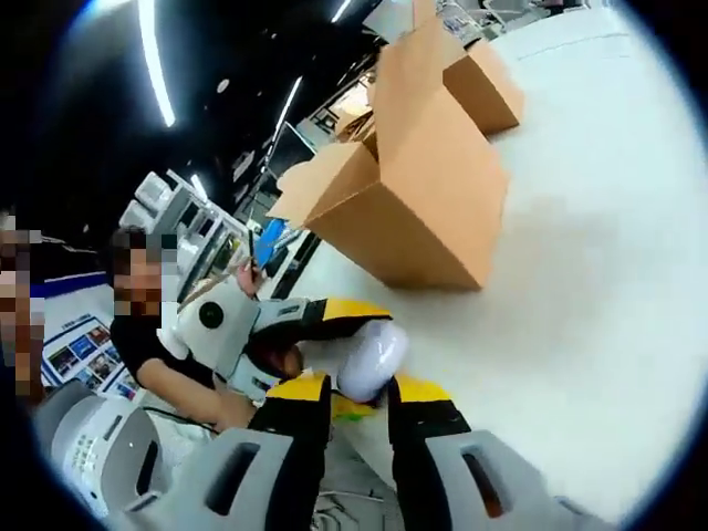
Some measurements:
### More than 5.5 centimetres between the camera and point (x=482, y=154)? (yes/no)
yes

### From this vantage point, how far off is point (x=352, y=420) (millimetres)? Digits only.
125

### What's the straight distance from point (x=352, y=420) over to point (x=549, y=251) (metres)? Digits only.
0.149

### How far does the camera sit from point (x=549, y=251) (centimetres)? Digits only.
8.7

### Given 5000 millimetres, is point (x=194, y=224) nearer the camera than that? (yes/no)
yes

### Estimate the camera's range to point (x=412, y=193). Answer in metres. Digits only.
0.084

